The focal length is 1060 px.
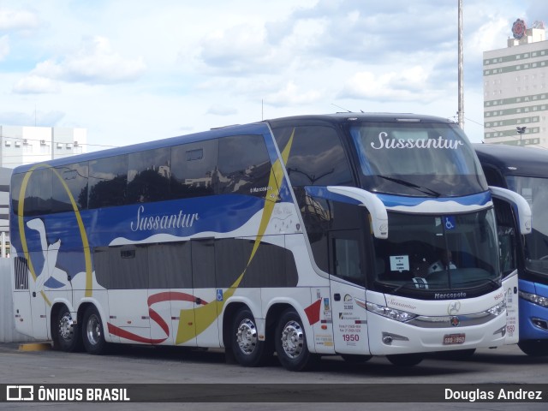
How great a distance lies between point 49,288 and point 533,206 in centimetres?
1158

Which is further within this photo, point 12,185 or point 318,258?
point 12,185

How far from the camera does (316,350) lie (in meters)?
16.2

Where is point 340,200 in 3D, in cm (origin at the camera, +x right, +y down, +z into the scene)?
(99, -7, 1580)

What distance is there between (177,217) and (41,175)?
6082mm

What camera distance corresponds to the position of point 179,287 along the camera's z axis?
1972cm

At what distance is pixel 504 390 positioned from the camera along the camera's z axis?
1293cm

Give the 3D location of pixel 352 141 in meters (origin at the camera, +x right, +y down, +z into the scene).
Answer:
(1.17, -0.95, 15.81)

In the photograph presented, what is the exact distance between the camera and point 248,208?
58.3ft

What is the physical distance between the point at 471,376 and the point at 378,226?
2656 mm

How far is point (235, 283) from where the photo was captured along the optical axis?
18188 mm

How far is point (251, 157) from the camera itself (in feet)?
58.1

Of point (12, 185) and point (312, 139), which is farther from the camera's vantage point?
point (12, 185)

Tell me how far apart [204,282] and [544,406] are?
344 inches

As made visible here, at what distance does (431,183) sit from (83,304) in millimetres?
9996

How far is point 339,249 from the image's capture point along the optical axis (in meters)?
15.9

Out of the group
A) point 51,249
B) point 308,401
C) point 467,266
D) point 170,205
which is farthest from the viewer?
point 51,249

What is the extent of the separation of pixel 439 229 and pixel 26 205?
12.2 metres

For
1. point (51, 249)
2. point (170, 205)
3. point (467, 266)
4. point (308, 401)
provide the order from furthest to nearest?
1. point (51, 249)
2. point (170, 205)
3. point (467, 266)
4. point (308, 401)

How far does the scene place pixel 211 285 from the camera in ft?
61.8

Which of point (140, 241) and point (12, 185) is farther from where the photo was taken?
point (12, 185)

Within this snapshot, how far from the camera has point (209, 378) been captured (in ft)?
52.9

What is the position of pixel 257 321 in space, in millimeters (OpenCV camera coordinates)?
(-279, 1939, 17672)
